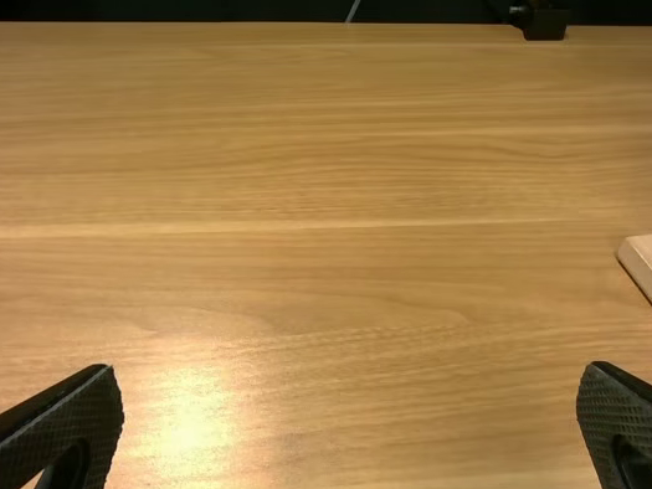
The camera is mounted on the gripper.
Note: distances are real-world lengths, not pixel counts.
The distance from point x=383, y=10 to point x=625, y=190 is 381 mm.
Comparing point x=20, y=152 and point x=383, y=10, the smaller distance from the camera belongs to point x=20, y=152.
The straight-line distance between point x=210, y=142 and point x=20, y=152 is 140 mm.
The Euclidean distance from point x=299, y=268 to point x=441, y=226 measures 97 mm.
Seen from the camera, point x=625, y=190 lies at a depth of 339 mm.
